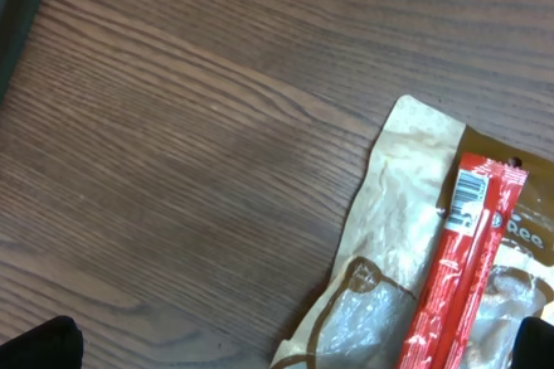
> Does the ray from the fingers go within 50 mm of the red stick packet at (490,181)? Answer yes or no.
no
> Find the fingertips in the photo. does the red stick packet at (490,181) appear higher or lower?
higher
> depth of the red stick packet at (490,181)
roughly 214 mm
